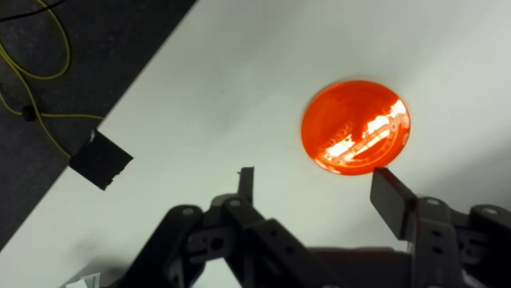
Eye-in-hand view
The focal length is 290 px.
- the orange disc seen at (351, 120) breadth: 7.0 centimeters
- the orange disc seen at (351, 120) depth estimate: 19.2 centimeters
